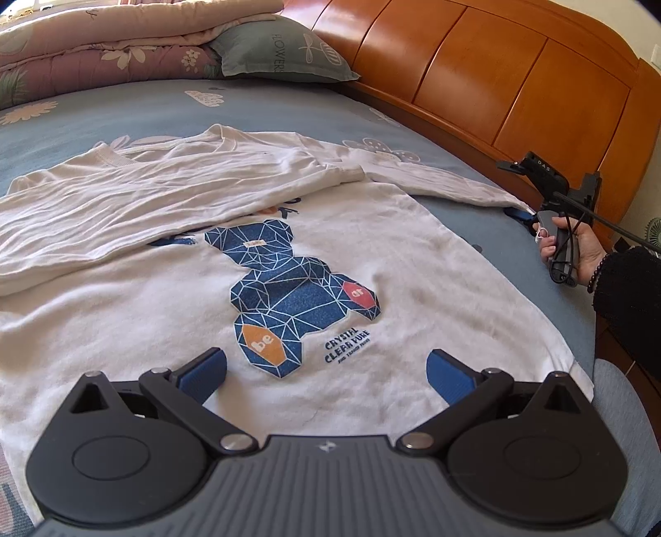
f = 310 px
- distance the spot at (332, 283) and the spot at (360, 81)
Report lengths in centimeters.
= 90.5
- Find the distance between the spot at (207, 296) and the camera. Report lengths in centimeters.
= 17.6
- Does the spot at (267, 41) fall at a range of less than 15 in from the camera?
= No
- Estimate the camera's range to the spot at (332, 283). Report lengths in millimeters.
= 218
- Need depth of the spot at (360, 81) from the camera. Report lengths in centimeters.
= 84.6
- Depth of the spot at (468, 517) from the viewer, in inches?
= 1.4
